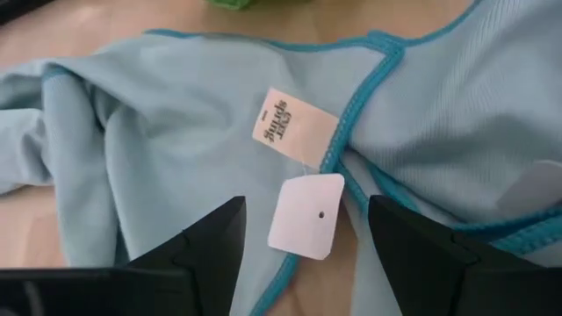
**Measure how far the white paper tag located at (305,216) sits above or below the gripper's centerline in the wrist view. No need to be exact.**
Down 1 cm.

